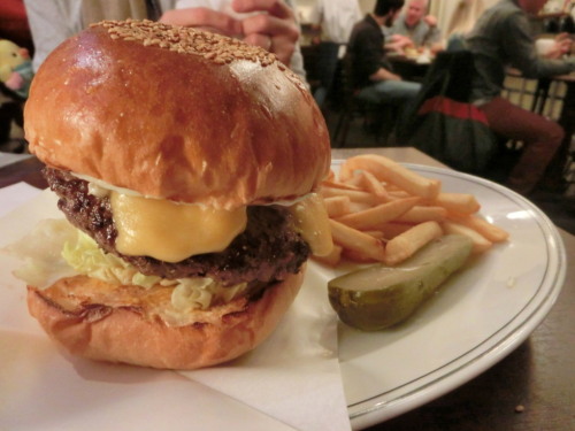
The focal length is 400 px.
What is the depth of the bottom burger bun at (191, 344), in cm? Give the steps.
Edges: (25, 299), (301, 287)
True span ≈ 10.7 cm
Apparent span = √((301 - 25)² + (299 - 287)²) = 276 px
Depth = focal length · true span / apparent span = 400 · 10.7 / 276 = 15.5 cm
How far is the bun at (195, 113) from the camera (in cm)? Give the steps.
Edges: (30, 86), (330, 142)
True span ≈ 11.0 cm
Apparent span = √((330 - 30)² + (142 - 86)²) = 305 px
Depth = focal length · true span / apparent span = 400 · 11.0 / 305 = 14.4 cm
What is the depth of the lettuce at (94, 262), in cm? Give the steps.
Edges: (7, 247), (248, 286)
True span ≈ 8.9 cm
Apparent span = √((248 - 7)² + (286 - 247)²) = 244 px
Depth = focal length · true span / apparent span = 400 · 8.9 / 244 = 14.6 cm
